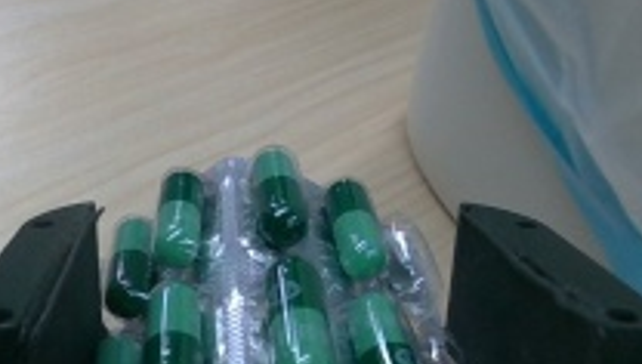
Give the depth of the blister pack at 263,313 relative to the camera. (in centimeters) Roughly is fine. 10 centimeters from the camera.
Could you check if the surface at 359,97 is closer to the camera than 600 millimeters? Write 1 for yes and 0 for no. 1
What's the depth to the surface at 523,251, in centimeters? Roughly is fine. Looks like 9 centimeters.
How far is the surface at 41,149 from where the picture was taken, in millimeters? The surface at 41,149 sits about 267 millimeters away.
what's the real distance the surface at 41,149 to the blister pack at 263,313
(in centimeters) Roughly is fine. I'd say 20 centimeters.
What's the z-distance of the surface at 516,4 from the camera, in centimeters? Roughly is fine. Close to 19 centimeters.
